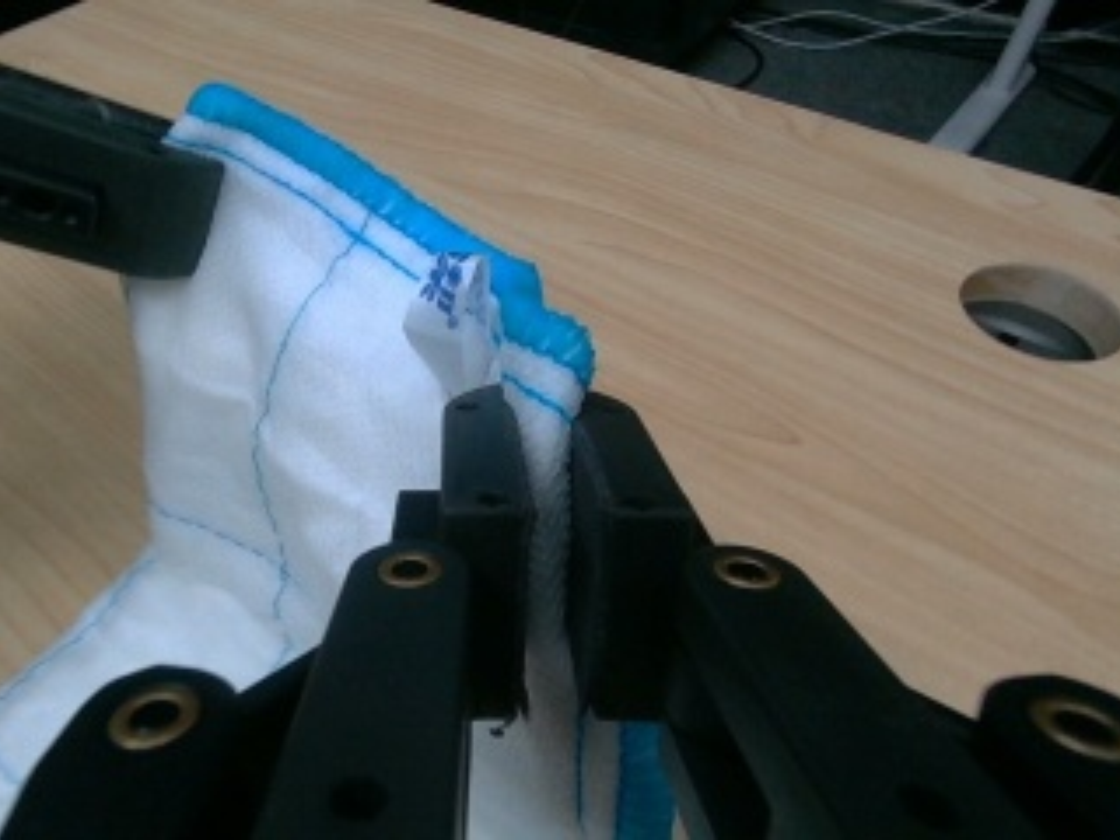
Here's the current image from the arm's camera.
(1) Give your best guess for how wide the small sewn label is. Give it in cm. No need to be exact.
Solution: 1cm
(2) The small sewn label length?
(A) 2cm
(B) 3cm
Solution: A
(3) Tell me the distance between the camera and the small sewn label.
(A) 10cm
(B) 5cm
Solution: A
